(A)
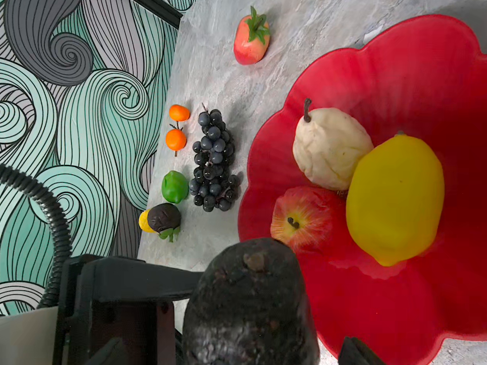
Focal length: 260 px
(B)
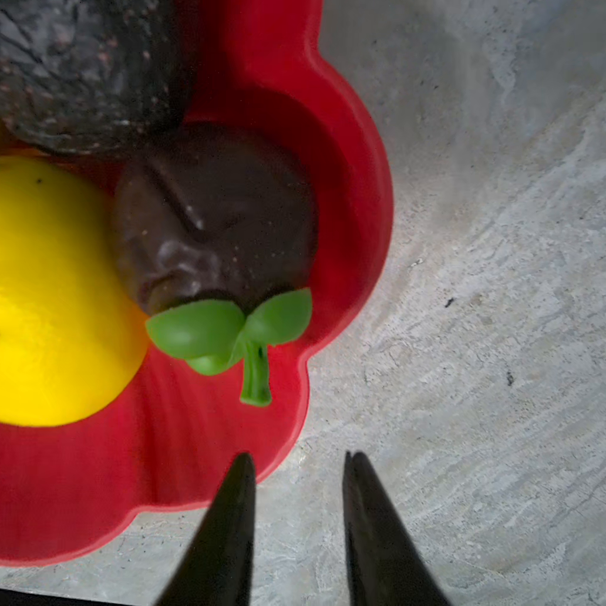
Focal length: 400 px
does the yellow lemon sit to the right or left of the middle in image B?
Left
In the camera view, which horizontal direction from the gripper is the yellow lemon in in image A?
Right
